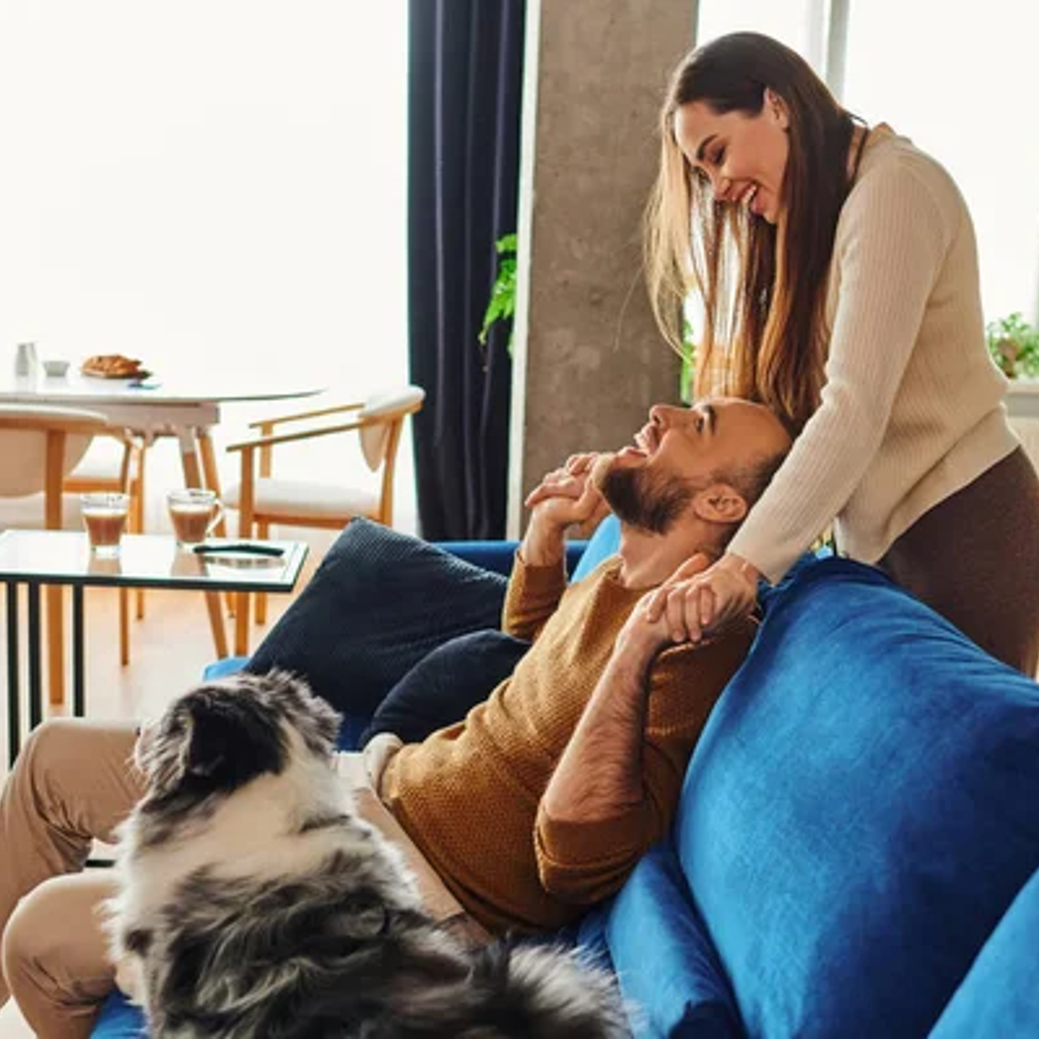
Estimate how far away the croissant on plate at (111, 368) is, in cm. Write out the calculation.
Edges: (80, 370), (150, 371)
Real span: about 20.5 cm
Span in the image = sqrt((150 - 80)^2 + (371 - 370)^2) = 70 px
Focal length: about 1710 px
Depth = focal length * real span / span in the image = 1710 * 20.5 / 70 = 500.8 cm
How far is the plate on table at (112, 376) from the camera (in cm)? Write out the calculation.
Edges: (82, 376), (153, 375)
Real span: about 20.7 cm
Span in the image = sqrt((153 - 82)^2 + (376 - 375)^2) = 71 px
Depth = focal length * real span / span in the image = 1710 * 20.7 / 71 = 498.5 cm
